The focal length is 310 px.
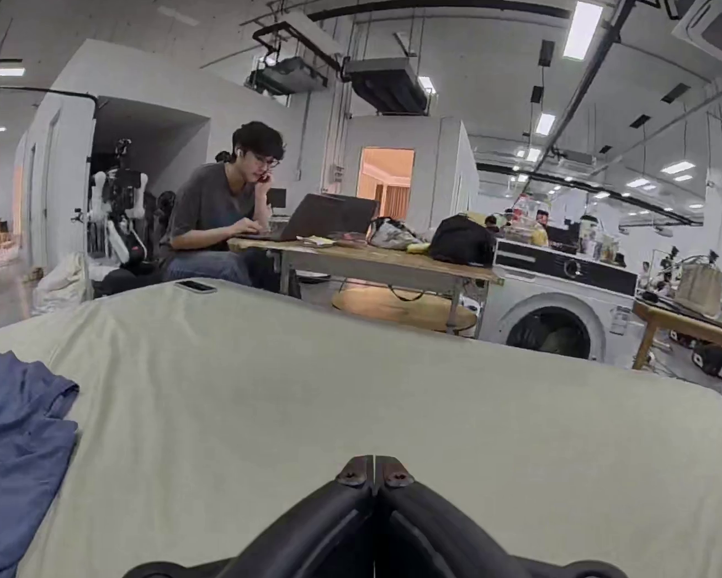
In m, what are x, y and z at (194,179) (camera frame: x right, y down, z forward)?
(-0.769, -0.520, 1.280)

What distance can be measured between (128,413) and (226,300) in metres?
0.620

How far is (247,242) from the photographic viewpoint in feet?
3.939

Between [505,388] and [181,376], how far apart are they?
1.971 feet

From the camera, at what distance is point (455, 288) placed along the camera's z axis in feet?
3.678

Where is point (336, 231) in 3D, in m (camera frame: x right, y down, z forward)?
(-0.111, -0.268, 1.431)

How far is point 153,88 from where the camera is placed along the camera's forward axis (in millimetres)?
3162

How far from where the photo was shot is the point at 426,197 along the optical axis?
5.942 meters

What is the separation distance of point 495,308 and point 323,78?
19.645ft

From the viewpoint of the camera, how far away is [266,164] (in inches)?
51.66

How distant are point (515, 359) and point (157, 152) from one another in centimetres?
609.1

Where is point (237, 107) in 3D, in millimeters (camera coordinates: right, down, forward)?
(-2108, -3138, 4577)

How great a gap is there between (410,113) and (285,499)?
677.3 centimetres

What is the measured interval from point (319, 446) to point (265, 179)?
4.295 feet

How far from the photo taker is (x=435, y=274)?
1.062 m

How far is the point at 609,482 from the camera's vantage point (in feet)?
0.904

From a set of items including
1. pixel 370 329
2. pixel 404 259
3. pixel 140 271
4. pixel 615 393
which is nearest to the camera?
pixel 615 393

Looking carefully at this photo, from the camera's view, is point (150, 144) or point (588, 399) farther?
point (150, 144)

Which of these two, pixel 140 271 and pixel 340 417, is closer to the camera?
pixel 340 417

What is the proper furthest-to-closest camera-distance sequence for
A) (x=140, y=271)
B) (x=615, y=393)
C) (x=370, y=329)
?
(x=140, y=271) → (x=370, y=329) → (x=615, y=393)

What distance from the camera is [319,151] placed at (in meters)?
5.759

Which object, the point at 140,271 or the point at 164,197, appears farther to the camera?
the point at 164,197

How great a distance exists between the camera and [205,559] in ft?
0.588
